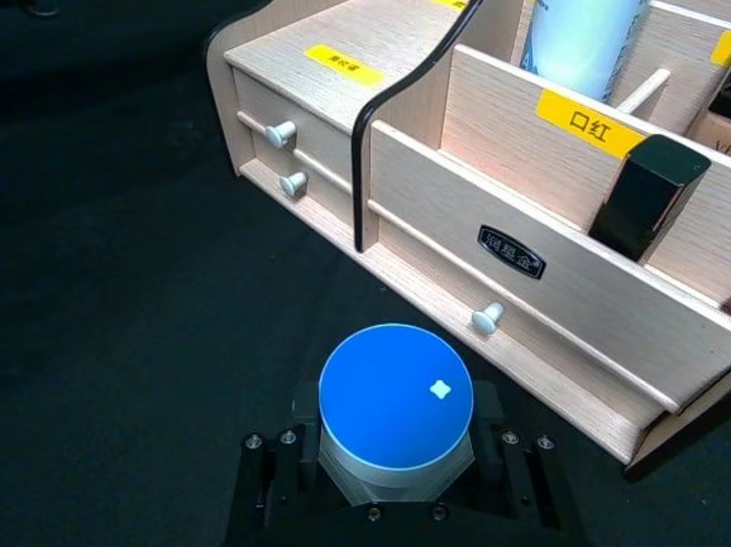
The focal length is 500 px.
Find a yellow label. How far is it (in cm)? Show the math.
Pixel: (587, 124)
Opposite edges: (581, 138), (595, 111)
Span in pixels = sqrt((595 - 581)^2 + (138 - 111)^2) = 30 px
Real span: about 1.2 cm
Depth = focal length * real span / span in pixels = 500 * 1.2 / 30 = 20.0 cm
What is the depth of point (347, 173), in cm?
25.2
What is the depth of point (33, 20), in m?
0.474
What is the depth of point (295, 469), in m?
0.128
